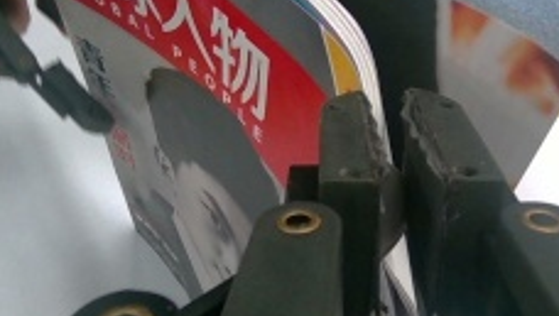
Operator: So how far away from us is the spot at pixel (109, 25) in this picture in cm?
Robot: approx. 20.7 centimeters
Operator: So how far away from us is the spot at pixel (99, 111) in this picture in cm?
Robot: approx. 27.3 centimeters
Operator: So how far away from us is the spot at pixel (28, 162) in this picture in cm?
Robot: approx. 44.2 centimeters
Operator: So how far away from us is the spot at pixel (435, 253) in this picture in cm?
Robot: approx. 7.9 centimeters
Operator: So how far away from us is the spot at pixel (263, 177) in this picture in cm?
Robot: approx. 17.7 centimeters
